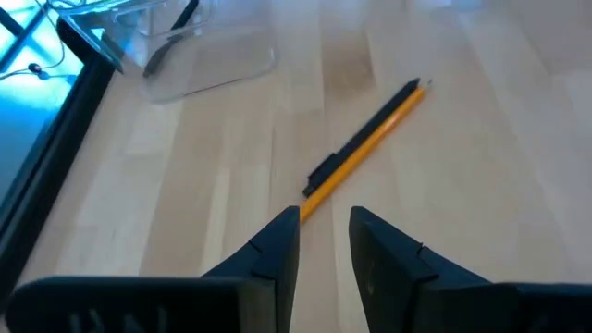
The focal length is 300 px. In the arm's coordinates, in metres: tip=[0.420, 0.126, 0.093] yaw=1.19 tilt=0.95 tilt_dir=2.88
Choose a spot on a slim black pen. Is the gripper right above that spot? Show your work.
Slim black pen: at (352, 144)
Spot straight below the gripper: (341, 284)
Gap right in the picture ≈ 0.018 m
Gap up in the picture ≈ 0.103 m
Picture right, in the arm's axes = (cos(yaw), sin(yaw)) = (cos(1.19), sin(1.19)) = (0.372, 0.928)
Picture up, in the arm's axes = (-sin(yaw), cos(yaw)) = (-0.928, 0.372)
Move = gap right × picture right + gap up × picture up = 0.018 × (0.372, 0.928) + 0.103 × (-0.928, 0.372) = (-0.089, 0.055) m
New position = tip + move = (0.420, 0.126) + (-0.089, 0.055) = (0.331, 0.181) m
Distance to move = √((-0.089)² + 0.055²) = 0.105 m
Lined up (within 0.02 m)? 0.105 ≥ 0.02, so no
